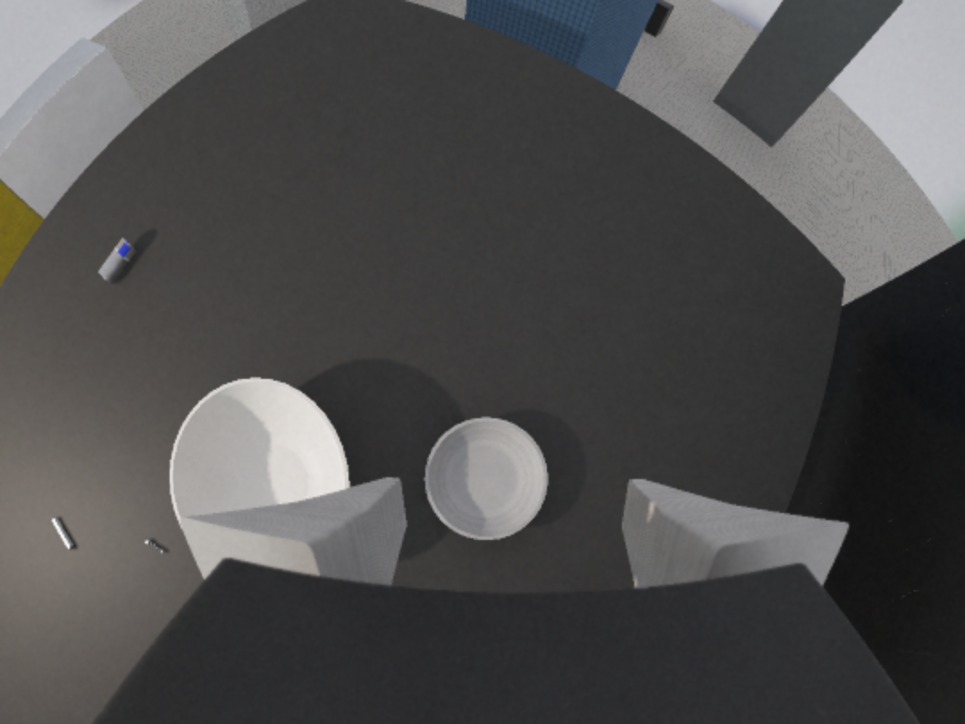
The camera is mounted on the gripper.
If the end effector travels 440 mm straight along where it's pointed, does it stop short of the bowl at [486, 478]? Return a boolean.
false
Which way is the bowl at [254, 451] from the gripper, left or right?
left
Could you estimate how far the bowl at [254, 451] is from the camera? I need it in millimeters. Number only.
317
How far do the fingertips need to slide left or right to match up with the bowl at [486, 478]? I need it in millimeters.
left: 22
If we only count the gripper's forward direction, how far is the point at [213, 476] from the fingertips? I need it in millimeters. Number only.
155
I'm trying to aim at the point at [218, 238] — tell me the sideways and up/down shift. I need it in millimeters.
left: 319, then up: 108
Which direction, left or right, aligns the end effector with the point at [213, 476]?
left
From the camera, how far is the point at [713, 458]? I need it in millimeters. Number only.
379
